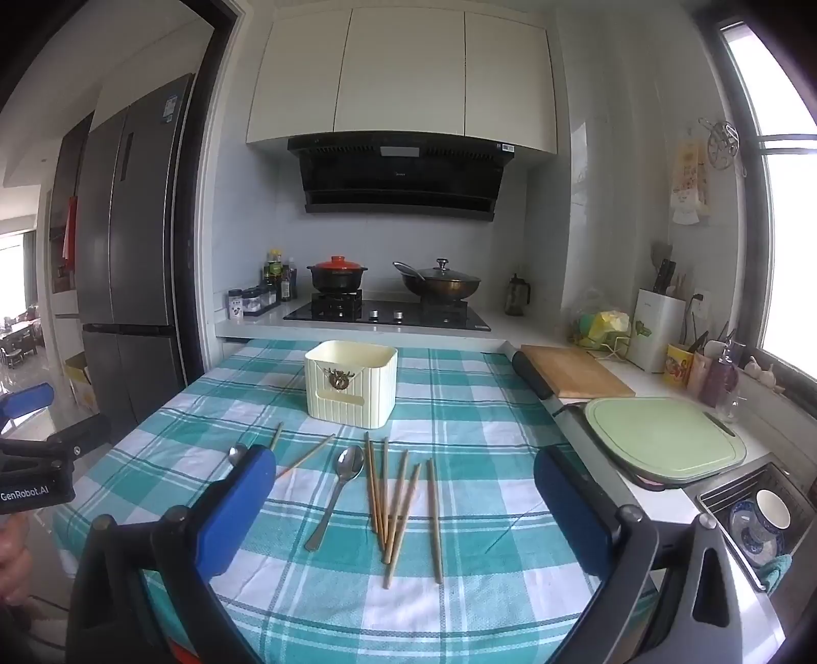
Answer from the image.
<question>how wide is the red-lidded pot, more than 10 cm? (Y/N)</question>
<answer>Y</answer>
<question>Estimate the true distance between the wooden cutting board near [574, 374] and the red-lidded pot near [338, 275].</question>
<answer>About 91.0 cm, straight-line.</answer>
